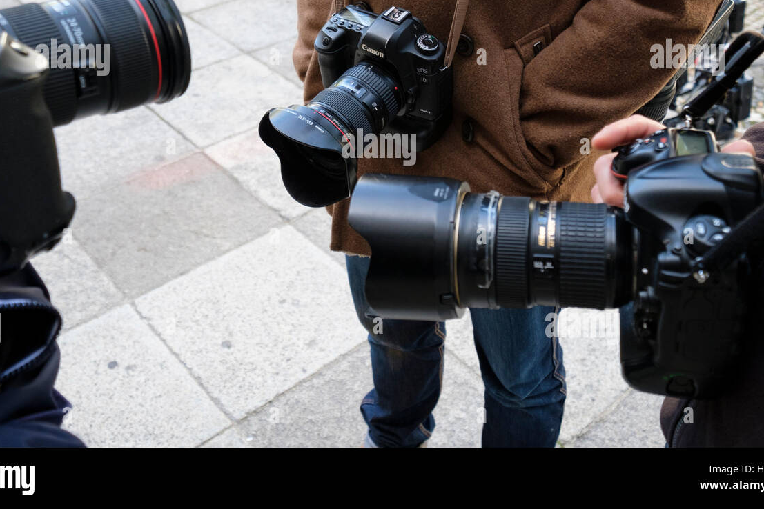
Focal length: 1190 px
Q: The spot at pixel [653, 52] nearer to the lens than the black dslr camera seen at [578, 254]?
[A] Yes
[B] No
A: [B] No
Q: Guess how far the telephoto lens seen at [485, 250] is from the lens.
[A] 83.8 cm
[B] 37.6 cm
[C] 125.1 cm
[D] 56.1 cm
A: [A] 83.8 cm
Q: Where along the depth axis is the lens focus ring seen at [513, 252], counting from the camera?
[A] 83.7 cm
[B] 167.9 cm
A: [A] 83.7 cm
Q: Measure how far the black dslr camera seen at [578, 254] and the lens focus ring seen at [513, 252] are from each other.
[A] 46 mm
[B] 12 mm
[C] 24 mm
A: [A] 46 mm
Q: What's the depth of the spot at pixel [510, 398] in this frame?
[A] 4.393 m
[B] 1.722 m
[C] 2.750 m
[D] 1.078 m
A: [D] 1.078 m
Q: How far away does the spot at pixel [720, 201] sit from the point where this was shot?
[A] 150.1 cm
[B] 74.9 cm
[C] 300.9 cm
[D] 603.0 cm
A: [B] 74.9 cm
